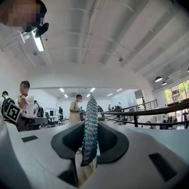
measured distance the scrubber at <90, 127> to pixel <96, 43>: 9.9 ft.
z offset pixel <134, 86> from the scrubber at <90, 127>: 12.3 ft.
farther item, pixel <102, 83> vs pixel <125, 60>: Pixel <125, 60>.
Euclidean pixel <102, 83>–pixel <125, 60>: 8.4 ft.
